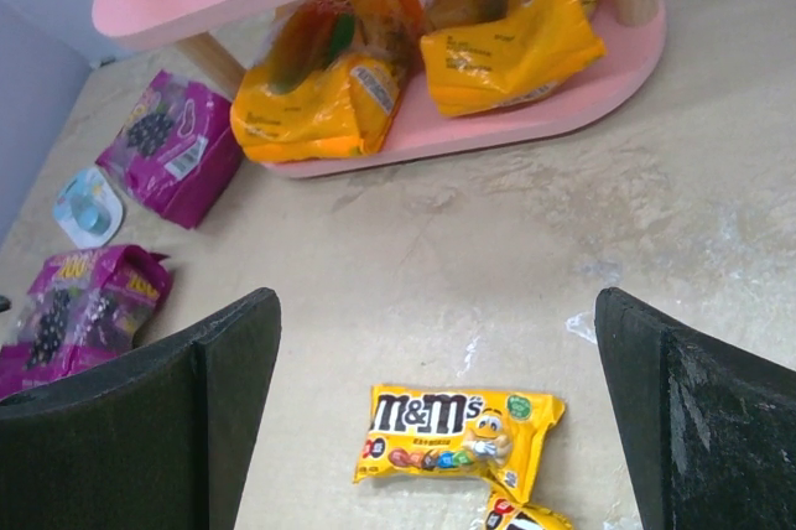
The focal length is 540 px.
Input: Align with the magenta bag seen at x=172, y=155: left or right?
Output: left
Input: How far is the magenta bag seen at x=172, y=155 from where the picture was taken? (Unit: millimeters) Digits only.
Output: 506
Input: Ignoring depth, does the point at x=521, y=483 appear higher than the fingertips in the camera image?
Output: no
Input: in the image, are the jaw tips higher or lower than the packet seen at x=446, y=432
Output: higher
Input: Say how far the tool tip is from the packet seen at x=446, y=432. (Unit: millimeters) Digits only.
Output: 197
